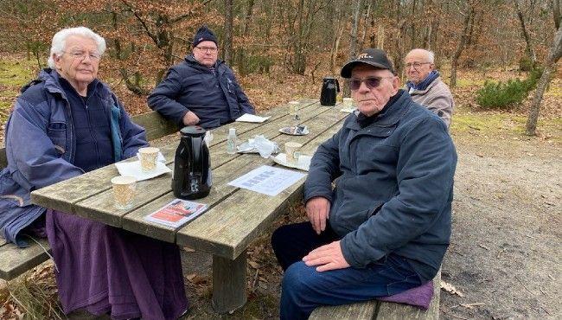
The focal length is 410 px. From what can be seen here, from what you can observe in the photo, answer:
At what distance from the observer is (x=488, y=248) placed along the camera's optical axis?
3918 mm

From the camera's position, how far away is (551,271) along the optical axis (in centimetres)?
357

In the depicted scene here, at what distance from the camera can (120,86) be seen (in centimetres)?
1030

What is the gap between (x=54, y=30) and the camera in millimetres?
8203

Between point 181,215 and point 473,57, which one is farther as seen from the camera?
point 473,57

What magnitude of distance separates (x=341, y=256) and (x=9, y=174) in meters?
2.06

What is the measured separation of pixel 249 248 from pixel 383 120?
6.99ft

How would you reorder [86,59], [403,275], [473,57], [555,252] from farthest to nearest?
1. [473,57]
2. [555,252]
3. [86,59]
4. [403,275]

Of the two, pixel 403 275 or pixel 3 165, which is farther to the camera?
pixel 3 165

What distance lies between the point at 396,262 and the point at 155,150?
1.49 m

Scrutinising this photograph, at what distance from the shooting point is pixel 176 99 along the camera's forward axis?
4.45m

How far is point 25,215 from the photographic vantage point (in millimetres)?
2395

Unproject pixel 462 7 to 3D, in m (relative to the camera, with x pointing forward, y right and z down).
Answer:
(20.52, 9.11, -7.67)

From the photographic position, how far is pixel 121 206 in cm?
196

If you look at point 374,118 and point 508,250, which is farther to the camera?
point 508,250

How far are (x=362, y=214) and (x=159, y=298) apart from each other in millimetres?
1343

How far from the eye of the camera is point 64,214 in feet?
7.56

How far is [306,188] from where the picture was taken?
2.44 metres

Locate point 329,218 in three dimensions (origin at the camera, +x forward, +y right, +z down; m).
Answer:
(2.33, 0.28, 0.33)

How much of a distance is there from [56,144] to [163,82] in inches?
73.8

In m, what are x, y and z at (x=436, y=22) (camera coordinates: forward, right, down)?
(18.34, 6.98, -6.16)

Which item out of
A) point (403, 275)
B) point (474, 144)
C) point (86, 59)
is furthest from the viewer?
point (474, 144)

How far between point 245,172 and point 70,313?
133 centimetres
